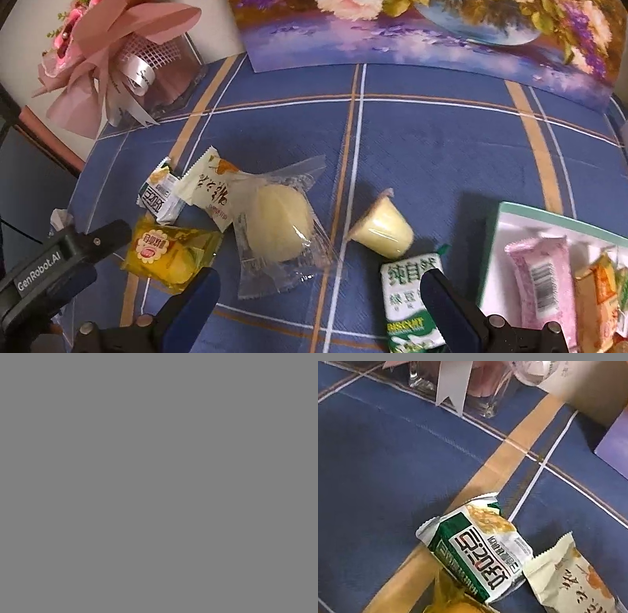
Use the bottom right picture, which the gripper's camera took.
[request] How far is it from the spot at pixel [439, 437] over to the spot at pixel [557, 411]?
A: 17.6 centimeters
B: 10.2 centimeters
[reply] A
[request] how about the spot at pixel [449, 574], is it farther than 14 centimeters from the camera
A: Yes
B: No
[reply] A
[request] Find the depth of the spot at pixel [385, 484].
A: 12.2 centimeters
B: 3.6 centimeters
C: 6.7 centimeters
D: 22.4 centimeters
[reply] D
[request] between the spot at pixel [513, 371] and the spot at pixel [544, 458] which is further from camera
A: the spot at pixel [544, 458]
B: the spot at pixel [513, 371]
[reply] A
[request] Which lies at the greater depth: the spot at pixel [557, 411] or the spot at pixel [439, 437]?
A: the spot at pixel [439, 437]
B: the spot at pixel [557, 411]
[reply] B
